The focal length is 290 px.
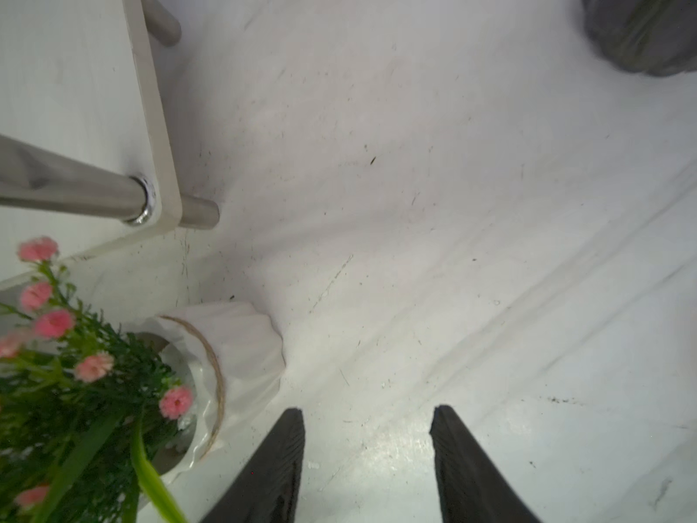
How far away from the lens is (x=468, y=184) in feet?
0.666

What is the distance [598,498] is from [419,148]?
0.247 meters

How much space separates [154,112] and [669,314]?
13.88 inches

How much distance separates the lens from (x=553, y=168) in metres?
0.189

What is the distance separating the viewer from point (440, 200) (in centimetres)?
20.8

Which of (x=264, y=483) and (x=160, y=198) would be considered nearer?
(x=264, y=483)

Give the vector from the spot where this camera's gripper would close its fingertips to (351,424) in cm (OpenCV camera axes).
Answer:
(-0.3, 6.6, 12.8)

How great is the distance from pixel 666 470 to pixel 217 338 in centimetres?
29.1

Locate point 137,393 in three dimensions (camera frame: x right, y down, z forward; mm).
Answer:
(-97, 57, 142)

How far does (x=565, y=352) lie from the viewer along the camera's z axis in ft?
0.615

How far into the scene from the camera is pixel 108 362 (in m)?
0.115

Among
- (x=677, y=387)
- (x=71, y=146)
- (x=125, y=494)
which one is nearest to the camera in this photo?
(x=125, y=494)

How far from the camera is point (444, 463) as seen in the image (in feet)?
0.268

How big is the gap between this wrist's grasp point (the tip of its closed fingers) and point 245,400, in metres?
0.127

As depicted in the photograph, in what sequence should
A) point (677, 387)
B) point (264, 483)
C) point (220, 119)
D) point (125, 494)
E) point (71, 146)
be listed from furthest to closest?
point (220, 119), point (71, 146), point (677, 387), point (125, 494), point (264, 483)

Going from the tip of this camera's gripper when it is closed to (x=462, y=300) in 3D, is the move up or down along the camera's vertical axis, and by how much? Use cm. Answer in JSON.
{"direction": "up", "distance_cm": 2.3}

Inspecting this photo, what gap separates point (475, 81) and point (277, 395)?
266mm

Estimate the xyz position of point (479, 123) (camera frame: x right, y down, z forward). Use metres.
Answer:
(0.093, -0.091, 0.201)

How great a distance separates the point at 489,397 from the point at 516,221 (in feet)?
0.376

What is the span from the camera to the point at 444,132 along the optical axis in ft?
0.681

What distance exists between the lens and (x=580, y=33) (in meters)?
0.185

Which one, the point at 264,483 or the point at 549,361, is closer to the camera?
the point at 264,483

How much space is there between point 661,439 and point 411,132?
24.6 cm

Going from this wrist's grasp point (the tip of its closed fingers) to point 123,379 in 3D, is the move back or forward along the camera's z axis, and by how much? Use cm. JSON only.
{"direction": "forward", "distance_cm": 4.4}

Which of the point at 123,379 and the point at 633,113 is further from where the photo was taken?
the point at 633,113

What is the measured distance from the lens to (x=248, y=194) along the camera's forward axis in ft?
0.808

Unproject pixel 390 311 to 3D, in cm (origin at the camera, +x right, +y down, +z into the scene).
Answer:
(3.2, 3.4, 21.7)
